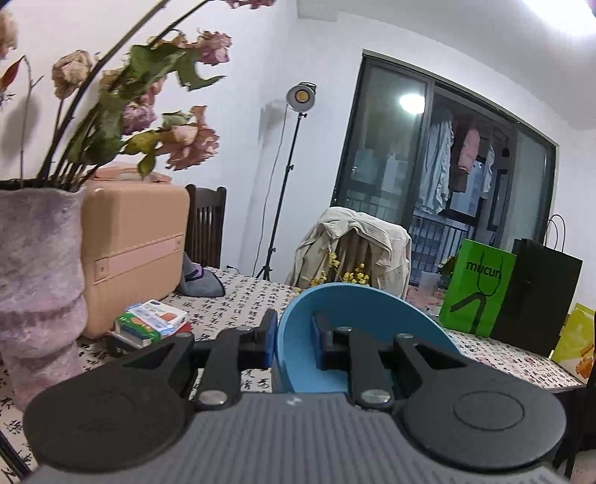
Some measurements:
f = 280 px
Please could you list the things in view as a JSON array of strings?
["black gripper", "blue bowl-like container", "vase", "wilting pink flowers", "peach-coloured case", "small colourful boxes", "patterned tablecloth", "dark wooden chair", "chair with a beige jacket", "lamp on a stand", "green bag", "black bag", "yellow packet", "sliding glass door", "hanging clothes"]

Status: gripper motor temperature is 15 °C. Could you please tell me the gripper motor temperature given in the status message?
The gripper motor temperature is 15 °C.

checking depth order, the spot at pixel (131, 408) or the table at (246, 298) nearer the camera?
The spot at pixel (131, 408).

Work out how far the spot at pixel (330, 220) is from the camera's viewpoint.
1439 mm.

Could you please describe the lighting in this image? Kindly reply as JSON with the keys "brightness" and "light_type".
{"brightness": "bright", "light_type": "artificial ceiling light"}

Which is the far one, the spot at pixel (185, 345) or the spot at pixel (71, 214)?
The spot at pixel (71, 214).

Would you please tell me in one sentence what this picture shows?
A black gripper reaches over a table with a patterned cloth that holds a blue bowl-like container, a vase of wilting flowers, a peach-coloured case and some bags, in a white-walled room with a sliding glass door.

